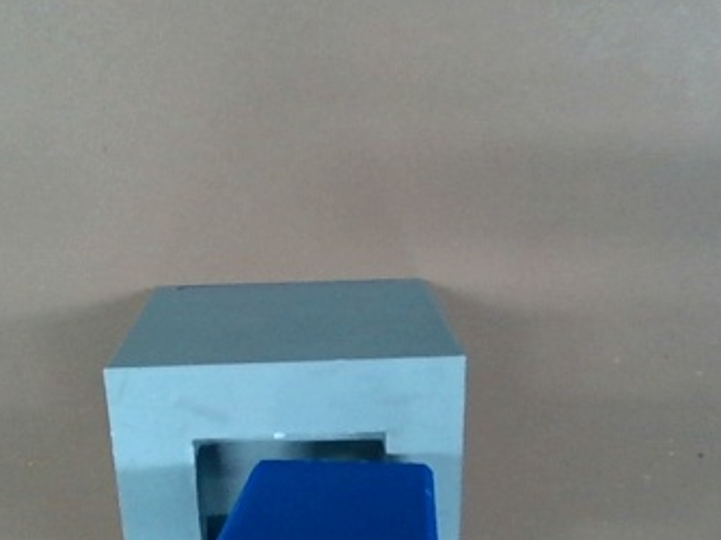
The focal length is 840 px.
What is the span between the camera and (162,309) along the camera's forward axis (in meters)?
0.258

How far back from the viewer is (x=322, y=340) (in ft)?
0.745

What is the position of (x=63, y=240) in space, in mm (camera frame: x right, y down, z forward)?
(-97, -9, 275)

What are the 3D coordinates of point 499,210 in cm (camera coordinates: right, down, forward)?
(4.7, -2.0, 28.4)

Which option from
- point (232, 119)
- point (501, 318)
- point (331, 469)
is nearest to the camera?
point (331, 469)

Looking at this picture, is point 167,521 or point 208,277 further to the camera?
point 208,277

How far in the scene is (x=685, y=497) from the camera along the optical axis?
12.41 inches

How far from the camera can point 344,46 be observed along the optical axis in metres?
0.268

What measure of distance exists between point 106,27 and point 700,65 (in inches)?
7.46

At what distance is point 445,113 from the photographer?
27.5 centimetres

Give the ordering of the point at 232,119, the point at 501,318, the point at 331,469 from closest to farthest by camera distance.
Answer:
the point at 331,469 → the point at 232,119 → the point at 501,318

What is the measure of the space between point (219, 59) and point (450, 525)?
0.157m

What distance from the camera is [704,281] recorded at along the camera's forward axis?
29.5 cm

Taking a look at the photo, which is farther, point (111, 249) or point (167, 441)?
point (111, 249)

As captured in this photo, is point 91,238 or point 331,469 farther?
point 91,238

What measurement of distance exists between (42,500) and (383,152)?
17.3cm

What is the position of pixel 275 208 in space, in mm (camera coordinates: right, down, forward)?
(-28, -20, 278)

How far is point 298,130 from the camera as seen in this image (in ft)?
0.895

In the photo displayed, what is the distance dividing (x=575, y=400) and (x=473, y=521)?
2.38 inches

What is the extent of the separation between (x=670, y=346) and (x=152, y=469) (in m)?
0.190

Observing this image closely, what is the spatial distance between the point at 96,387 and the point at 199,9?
0.129 metres

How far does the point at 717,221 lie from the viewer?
0.291 m

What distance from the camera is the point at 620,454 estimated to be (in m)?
0.309
